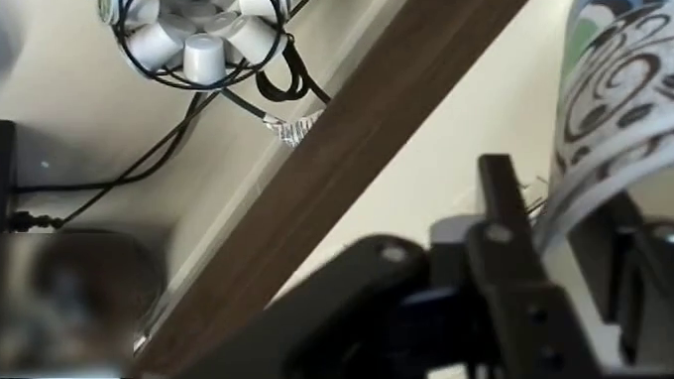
The scene depth at the surface at (x=282, y=42) is 75cm.
From where the picture was taken, the surface at (x=661, y=358) is about 12cm away.
The distance from the surface at (x=202, y=147) to the surface at (x=661, y=358) is 109cm.
In this photo, of the surface at (x=130, y=41) and the surface at (x=202, y=147), the one closer to the camera is the surface at (x=130, y=41).
The surface at (x=130, y=41) lies at a distance from the surface at (x=507, y=198) of about 63cm.
Of the surface at (x=507, y=198) and the surface at (x=289, y=178), the one farther from the camera is the surface at (x=289, y=178).
Along the camera's viewing axis, the surface at (x=259, y=138) is 114cm out.
